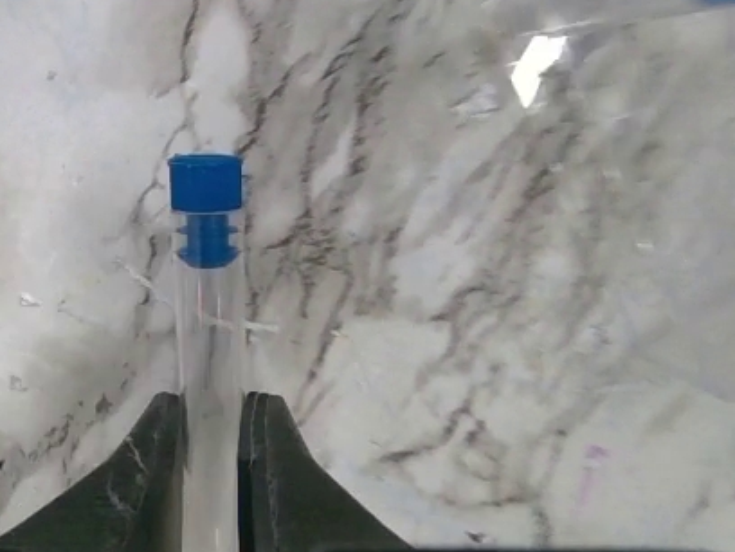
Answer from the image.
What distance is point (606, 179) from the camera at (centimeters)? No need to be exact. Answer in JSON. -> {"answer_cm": 21}
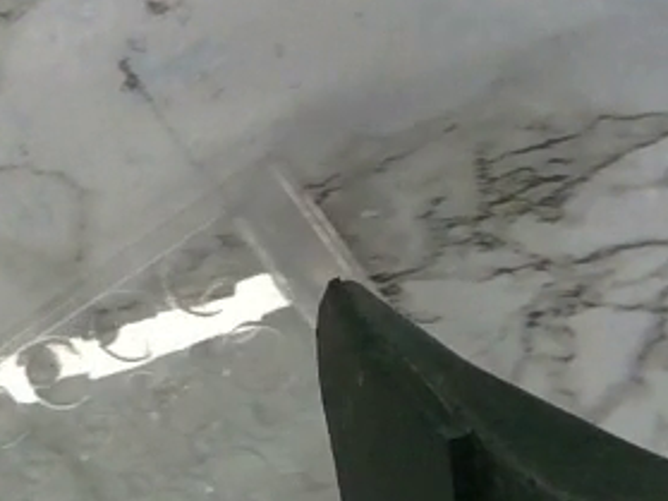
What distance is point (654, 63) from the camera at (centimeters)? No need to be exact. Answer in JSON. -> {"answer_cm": 21}
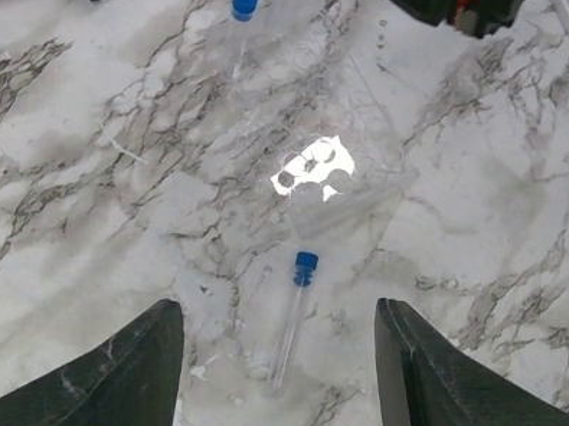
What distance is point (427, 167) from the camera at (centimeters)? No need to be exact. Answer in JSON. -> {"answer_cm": 41}
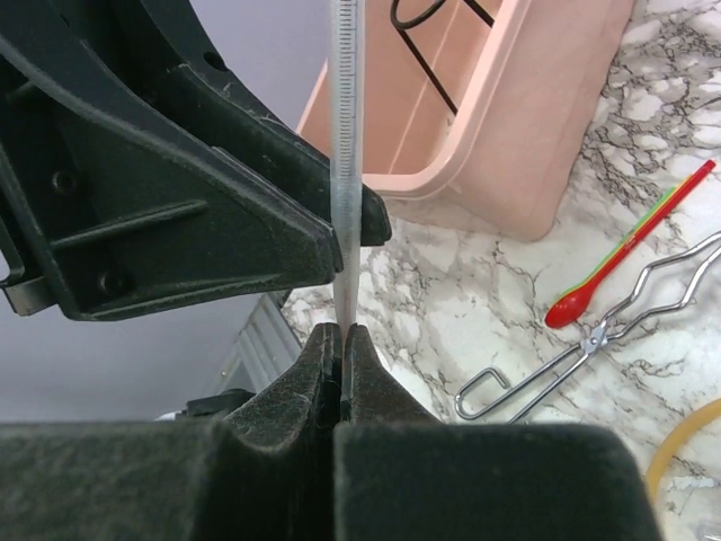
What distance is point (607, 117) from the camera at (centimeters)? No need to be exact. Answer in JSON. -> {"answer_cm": 38}
